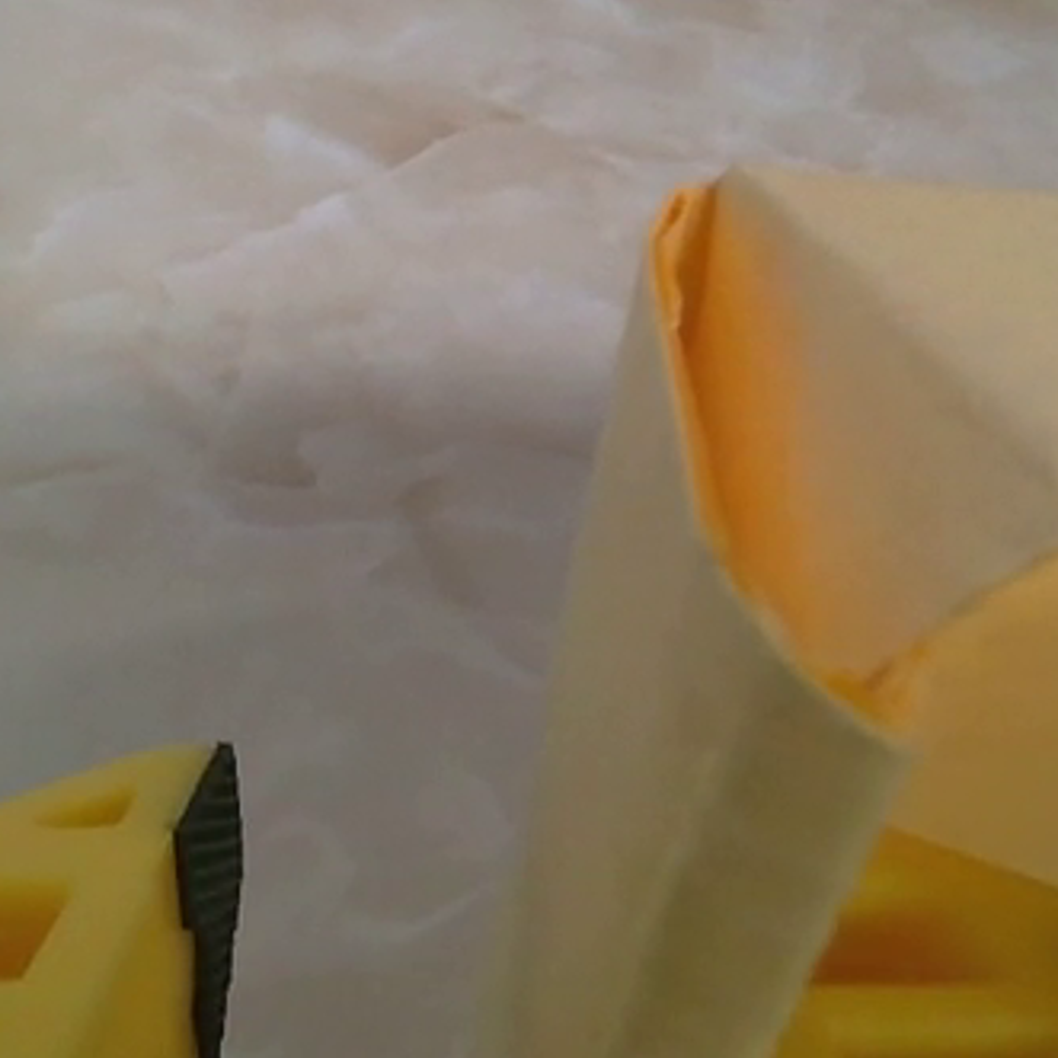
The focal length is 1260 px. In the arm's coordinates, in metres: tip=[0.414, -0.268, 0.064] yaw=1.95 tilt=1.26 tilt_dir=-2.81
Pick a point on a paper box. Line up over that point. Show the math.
Paper box: pixel (1011, 519)
Where the gripper would land: (339, 1034)
Error right in the image ≈ 0.016 m
Error up in the image ≈ -0.013 m, ignoring height (the point only appears above the landing spot because of the viewpoint)
Image right, in the arm's axes = (cos(yaw), sin(yaw)) = (cos(1.95), sin(1.95)) = (-0.370, 0.929)
Image up, in the arm's axes = (-sin(yaw), cos(yaw)) = (-0.929, -0.370)
Move = error right × image right + error up × image up = 0.016 × (-0.370, 0.929) + (-0.013) × (-0.929, -0.370) = (0.006, 0.020) m
New position = tip + move = (0.414, -0.268) + (0.006, 0.020) = (0.420, -0.248) m
Length of the move = √(0.006² + 0.020²) = 0.021 m
Lined up before moving (within 0.02 m)? 0.021 ≥ 0.02, so no
